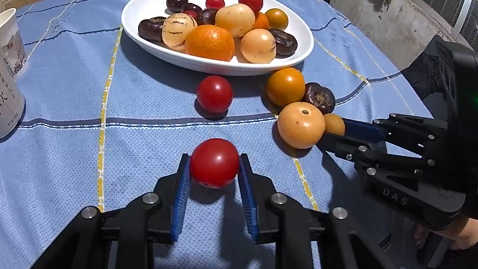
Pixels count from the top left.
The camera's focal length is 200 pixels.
<question>If a hook dragged the white plate at (x=147, y=5) horizontally until it lined up with the picture's centre, would it move left or right?</question>
<answer>Right.</answer>
<question>Scanning sideways across the image, starting from which edge, right or left, would the white plate at (x=147, y=5) turn up later?</question>
<answer>Right.</answer>
